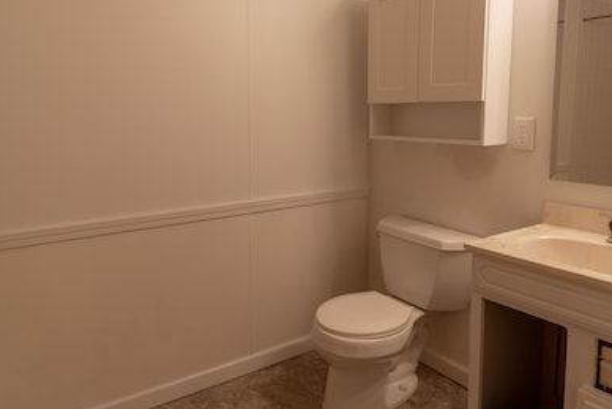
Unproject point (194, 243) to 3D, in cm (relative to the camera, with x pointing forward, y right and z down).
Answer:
(226, -51, 18)

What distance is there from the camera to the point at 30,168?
1.79m

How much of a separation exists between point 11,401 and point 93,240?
0.66 metres

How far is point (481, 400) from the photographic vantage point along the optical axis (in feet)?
6.08

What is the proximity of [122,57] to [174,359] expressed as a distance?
1343 mm

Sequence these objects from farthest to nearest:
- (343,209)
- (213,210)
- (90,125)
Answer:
(343,209) > (213,210) > (90,125)

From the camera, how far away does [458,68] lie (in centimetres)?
207

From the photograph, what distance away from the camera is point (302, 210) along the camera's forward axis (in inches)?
103

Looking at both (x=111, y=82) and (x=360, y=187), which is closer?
(x=111, y=82)

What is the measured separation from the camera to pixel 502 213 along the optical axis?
2203 mm

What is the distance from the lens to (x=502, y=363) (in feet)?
6.25

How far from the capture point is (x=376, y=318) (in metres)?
2.13

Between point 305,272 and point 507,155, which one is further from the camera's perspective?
point 305,272

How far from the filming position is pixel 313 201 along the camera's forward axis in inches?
104

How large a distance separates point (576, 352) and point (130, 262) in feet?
5.36

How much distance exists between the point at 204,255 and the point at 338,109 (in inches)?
41.1

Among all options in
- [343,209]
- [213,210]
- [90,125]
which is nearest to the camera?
[90,125]

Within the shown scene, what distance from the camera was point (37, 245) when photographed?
1840 mm

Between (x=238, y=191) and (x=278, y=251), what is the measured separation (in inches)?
15.9

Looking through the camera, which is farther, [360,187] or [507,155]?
[360,187]

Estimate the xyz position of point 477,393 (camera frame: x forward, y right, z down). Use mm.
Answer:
(1839, 598, 664)

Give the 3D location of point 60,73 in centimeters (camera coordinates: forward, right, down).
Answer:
(181, -93, -49)

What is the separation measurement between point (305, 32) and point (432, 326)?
5.27 feet
